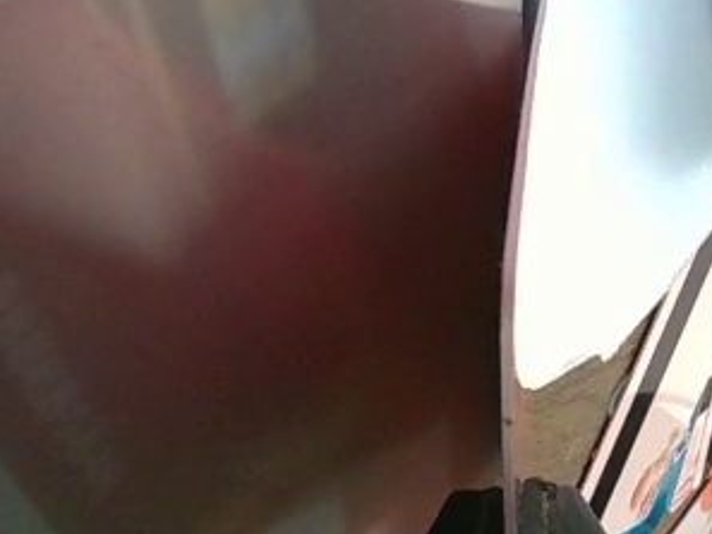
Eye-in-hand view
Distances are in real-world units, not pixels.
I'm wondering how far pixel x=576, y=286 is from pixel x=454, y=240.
About 4.4 centimetres.
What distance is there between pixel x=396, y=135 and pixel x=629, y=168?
About 6.0 centimetres.
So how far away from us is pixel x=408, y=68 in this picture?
About 9.3 centimetres.
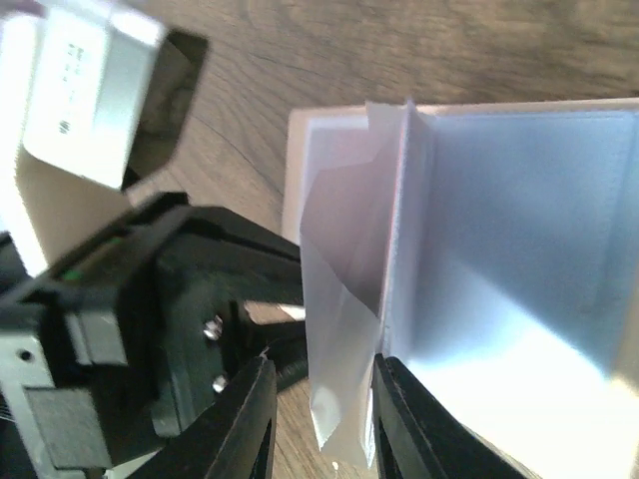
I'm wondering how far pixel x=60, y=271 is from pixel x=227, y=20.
About 22.0 centimetres.
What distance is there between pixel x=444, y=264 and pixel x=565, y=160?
About 4.7 centimetres.
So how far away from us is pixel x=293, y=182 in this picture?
About 20.6 centimetres.
